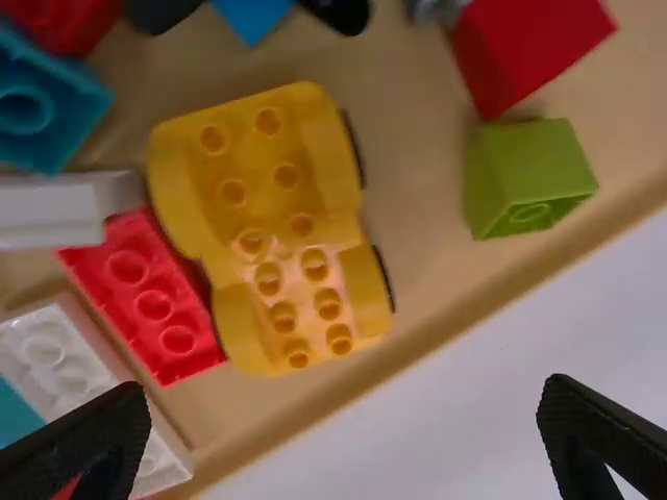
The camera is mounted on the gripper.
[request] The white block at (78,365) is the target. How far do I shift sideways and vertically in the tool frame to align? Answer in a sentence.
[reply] In the gripper's own frame, pointing the fingers straight at the white block at (78,365) calls for a shift of 9.5 cm to the left and 2.7 cm down.
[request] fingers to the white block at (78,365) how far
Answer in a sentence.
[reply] The separation between the fingertips and the white block at (78,365) measures 10.8 cm.
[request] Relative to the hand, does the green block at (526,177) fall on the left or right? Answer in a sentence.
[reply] To reach the green block at (526,177), the hand has to go right.
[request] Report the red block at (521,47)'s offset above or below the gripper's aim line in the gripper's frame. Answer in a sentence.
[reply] The TCP, moving up or down in the tool frame to center on the red block at (521,47), needs to go 7.5 cm up.
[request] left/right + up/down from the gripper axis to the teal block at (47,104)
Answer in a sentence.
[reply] To line the gripper up with the teal block at (47,104) in its own frame, it should move 7.8 cm to the left and 6.1 cm up.
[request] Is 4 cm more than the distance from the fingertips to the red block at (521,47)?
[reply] no
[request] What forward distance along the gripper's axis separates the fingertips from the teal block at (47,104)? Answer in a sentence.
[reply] Along the gripper's pointing direction, the teal block at (47,104) lies ahead of the fingertips by 4.3 cm.
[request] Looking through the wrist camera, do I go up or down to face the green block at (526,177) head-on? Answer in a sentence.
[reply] In the gripper's camera frame, the direction toward the green block at (526,177) is up.
